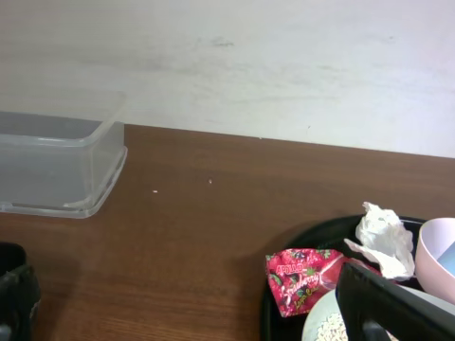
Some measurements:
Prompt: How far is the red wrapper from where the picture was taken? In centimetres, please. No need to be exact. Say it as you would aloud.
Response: thirty centimetres

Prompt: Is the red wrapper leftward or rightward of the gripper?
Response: right

